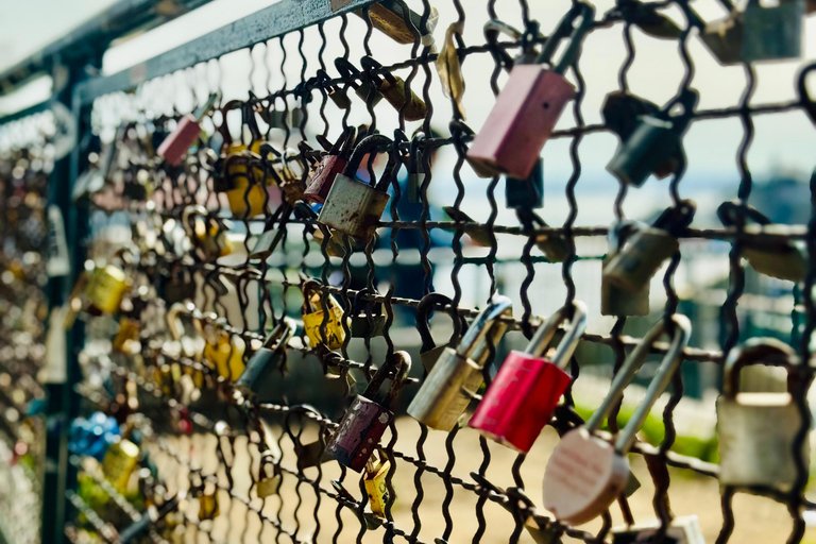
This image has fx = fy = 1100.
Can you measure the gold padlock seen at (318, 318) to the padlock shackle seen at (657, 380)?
28.1 cm.
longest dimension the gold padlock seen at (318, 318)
4.5 cm.
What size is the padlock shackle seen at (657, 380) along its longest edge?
6.1 cm.
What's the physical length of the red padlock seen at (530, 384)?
7.0 cm.
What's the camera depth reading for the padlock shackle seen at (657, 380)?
44.2 cm.
